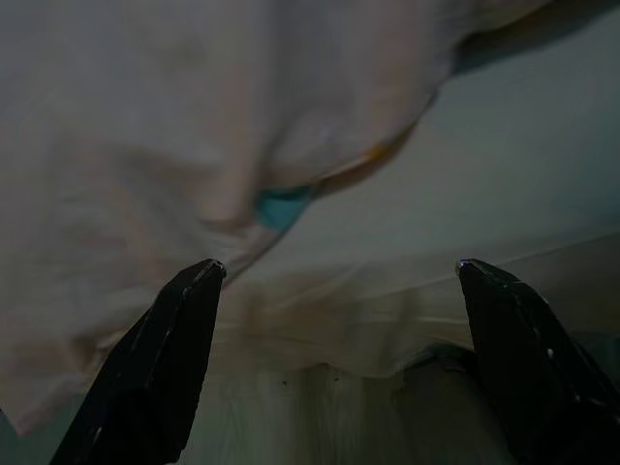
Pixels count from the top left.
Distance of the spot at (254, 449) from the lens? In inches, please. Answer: roughly 21.0 inches
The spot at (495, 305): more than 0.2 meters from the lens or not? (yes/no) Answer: no
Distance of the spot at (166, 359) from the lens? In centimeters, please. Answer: roughly 7.4 centimeters
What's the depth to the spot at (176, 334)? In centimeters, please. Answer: roughly 7.9 centimeters
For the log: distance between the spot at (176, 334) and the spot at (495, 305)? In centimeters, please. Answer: roughly 7.2 centimeters
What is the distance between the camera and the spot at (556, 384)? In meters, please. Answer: roughly 0.070 meters
